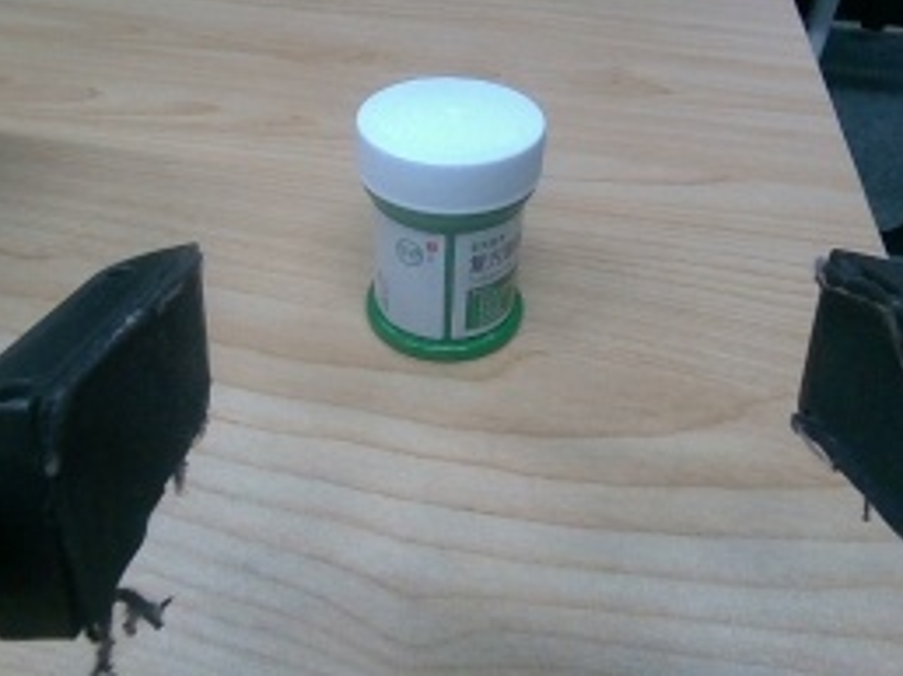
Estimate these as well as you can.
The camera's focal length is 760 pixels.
1. At what distance from the camera does the white lid appear (inches)?
The camera is 6 in from the white lid.
